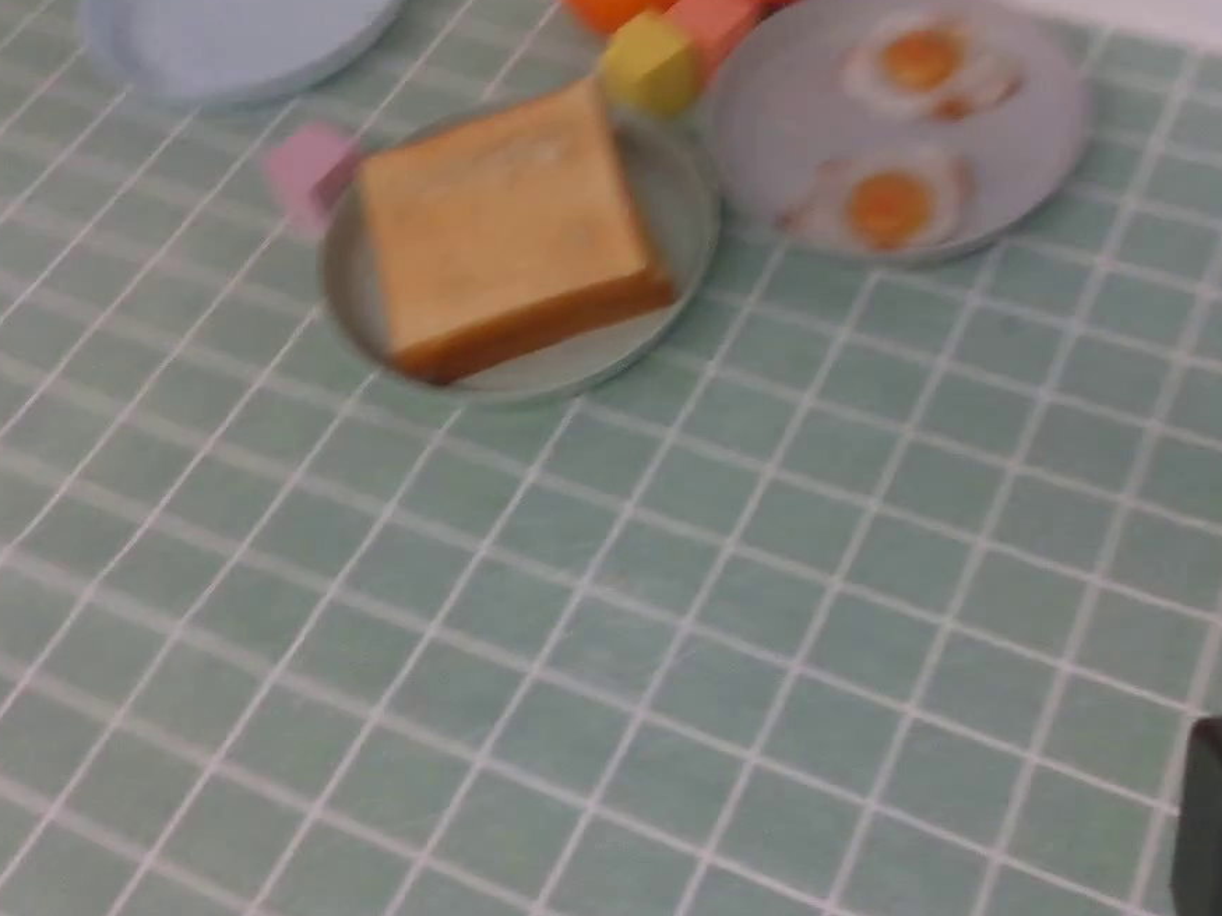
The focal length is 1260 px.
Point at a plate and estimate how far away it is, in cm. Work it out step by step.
Position in the image: (786, 122)
Endpoints: (714, 82), (1076, 162)
Size in the image = sqrt((1076 - 714)^2 + (162 - 82)^2) = 371 px
Actual size ≈ 18.6 cm
Depth = focal length * actual size / size in the image = 1260 * 18.6 / 371 = 63.2 cm
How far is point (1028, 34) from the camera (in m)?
0.652
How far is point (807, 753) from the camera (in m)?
0.478
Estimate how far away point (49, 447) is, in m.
0.584
